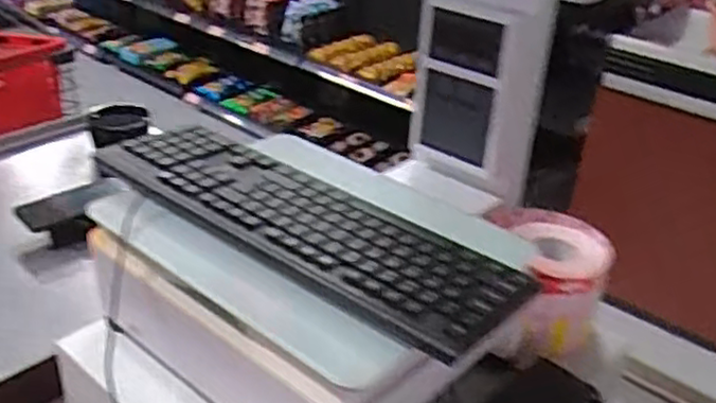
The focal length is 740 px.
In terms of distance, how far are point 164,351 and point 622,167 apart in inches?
62.25

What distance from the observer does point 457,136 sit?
0.79 m

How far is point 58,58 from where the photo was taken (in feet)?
6.06

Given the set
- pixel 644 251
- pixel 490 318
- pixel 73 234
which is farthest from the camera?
pixel 644 251

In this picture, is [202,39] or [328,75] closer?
[328,75]

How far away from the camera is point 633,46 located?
5.898 ft

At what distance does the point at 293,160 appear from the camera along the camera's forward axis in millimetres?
746

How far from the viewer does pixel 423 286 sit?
21.76 inches

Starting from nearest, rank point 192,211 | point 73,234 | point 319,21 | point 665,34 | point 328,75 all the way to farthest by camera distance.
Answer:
point 192,211 < point 73,234 < point 665,34 < point 328,75 < point 319,21

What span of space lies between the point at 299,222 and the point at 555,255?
26.5 cm

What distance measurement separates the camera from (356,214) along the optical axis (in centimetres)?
63.8

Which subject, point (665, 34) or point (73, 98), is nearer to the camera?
point (73, 98)

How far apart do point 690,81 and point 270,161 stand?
4.433 feet

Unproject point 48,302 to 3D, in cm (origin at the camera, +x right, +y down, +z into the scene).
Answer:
(-38.9, 12.7, 93.2)

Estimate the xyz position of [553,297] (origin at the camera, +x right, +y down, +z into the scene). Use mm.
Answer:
(178, 87, 675)

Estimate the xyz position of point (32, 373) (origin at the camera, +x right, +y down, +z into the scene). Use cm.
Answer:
(-35.4, 18.7, 80.7)

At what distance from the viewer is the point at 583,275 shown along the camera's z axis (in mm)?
695

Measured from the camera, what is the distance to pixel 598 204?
6.870 ft

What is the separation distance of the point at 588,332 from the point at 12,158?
95.5cm

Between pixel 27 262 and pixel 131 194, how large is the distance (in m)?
0.38

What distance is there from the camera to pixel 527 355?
0.70 m

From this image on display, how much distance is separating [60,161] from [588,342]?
0.91m
